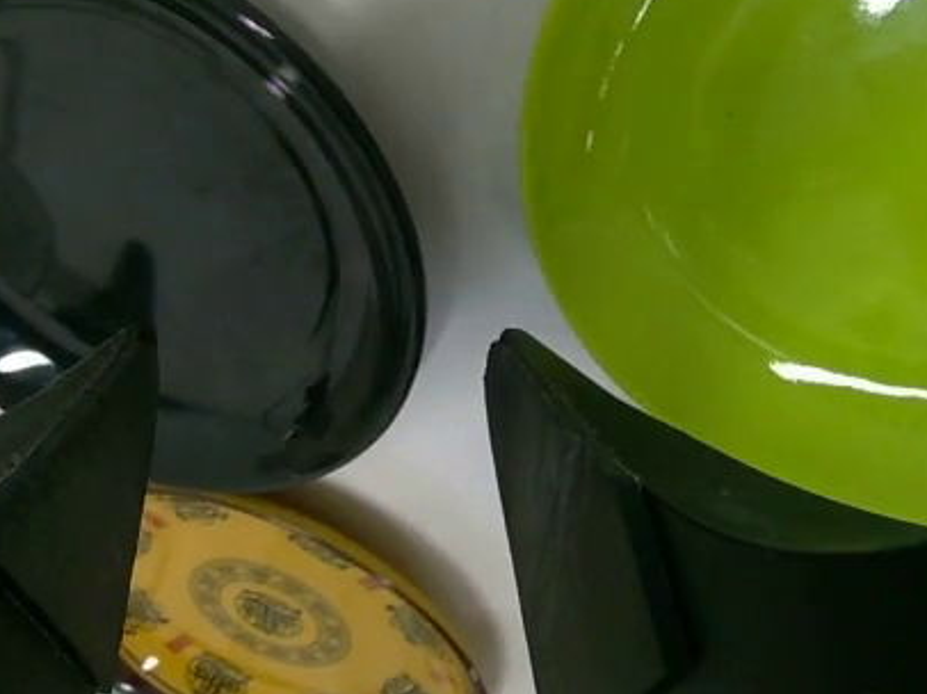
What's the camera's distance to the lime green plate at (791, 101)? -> Estimated at 13.8 centimeters.
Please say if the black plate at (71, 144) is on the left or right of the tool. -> Left, that's it.
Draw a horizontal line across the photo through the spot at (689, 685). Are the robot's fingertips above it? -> Yes.
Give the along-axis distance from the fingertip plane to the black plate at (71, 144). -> 5.5 centimeters in the pointing direction.
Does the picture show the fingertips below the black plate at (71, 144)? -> Yes.
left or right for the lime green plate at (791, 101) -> Looks like right.
